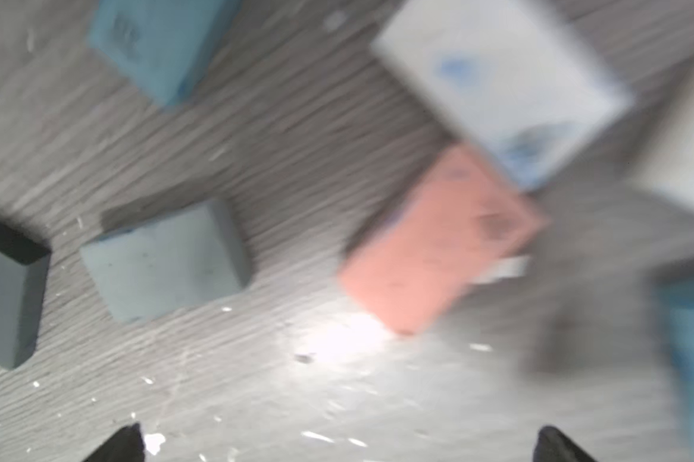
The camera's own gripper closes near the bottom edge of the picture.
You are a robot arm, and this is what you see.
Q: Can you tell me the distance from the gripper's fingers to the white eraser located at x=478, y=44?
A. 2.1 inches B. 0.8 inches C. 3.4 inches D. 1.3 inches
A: C. 3.4 inches
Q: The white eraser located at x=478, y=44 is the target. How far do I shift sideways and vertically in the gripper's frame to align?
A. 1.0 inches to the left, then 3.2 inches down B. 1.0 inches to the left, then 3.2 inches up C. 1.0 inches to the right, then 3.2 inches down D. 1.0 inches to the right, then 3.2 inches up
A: D. 1.0 inches to the right, then 3.2 inches up
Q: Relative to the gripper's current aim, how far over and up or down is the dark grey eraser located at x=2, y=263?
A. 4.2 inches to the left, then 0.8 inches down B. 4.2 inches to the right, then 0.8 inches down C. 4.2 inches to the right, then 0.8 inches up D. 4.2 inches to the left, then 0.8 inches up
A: D. 4.2 inches to the left, then 0.8 inches up
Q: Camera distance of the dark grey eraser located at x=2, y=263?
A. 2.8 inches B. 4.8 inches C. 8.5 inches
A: B. 4.8 inches
